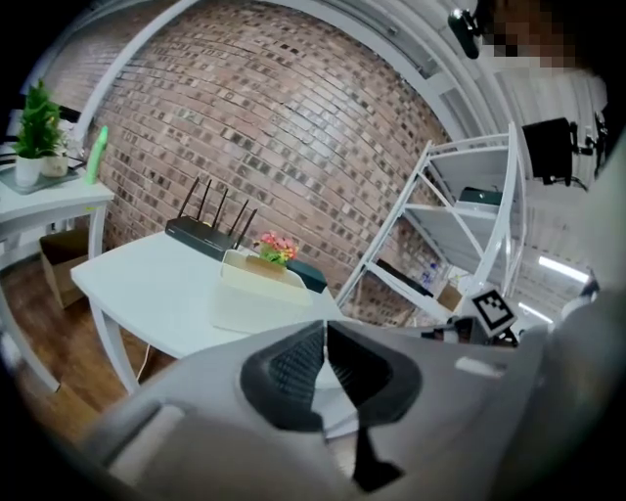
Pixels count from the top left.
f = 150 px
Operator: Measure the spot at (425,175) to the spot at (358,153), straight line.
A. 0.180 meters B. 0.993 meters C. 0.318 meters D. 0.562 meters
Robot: D
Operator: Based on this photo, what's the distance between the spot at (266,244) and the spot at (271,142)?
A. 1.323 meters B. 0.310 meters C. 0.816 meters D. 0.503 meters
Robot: D
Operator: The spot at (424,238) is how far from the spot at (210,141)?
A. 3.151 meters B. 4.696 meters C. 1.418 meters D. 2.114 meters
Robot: C
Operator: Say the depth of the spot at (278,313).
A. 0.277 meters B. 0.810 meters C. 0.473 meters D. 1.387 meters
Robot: A
